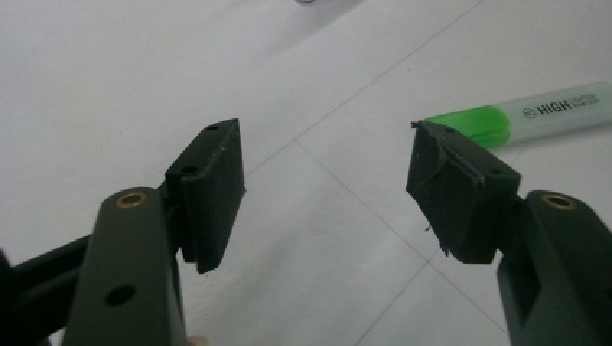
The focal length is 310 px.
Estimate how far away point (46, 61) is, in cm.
20.0
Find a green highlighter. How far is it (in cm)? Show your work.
Pixel: (520, 114)
Endpoints: (518, 99), (526, 139)
Size in pixels = sqrt((526 - 518)^2 + (139 - 99)^2) = 41 px
True size: about 2.3 cm
Distance from the camera = focal length * true size / size in pixels = 310 * 2.3 / 41 = 17.4 cm
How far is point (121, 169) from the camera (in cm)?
16.2
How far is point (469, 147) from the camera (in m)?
0.088
